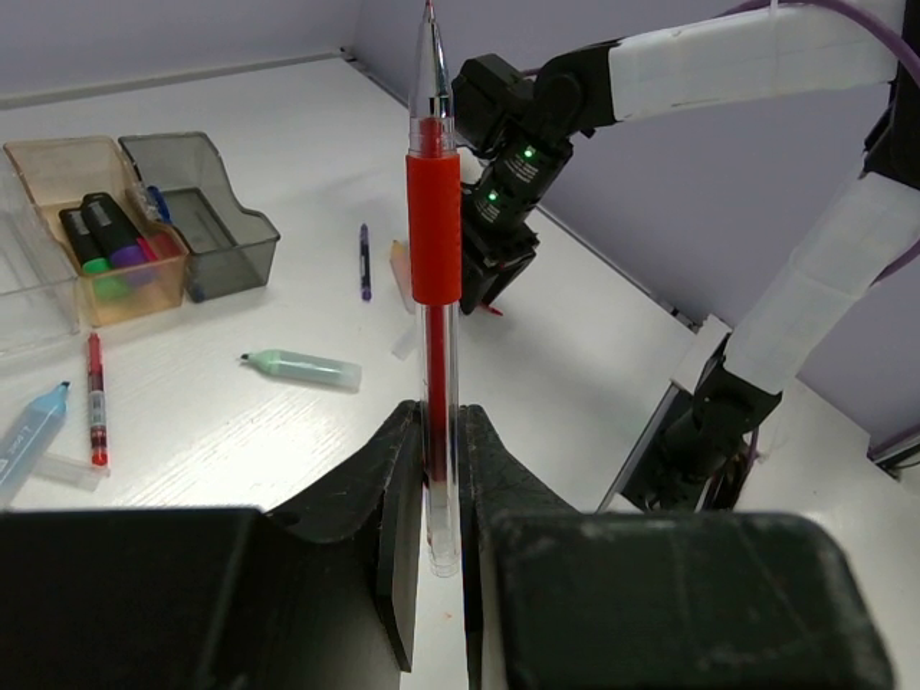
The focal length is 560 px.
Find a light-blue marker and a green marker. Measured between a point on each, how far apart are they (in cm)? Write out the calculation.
Light-blue marker: pixel (39, 423), depth ≈ 37.8 cm
Green marker: pixel (276, 362), depth ≈ 48.1 cm
Gap across the image ≈ 13.4 cm
Depth gap = 48.1 - 37.8 = 10.3 cm
Straight-line distance = sqrt(gap across the image^2 + depth gap^2) = sqrt(13.4^2 + 10.3^2) = 16.9 cm
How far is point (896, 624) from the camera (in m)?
0.58
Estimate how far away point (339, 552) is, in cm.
4.4
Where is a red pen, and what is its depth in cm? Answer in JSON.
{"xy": [97, 388], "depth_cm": 41.2}
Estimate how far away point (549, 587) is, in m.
0.03
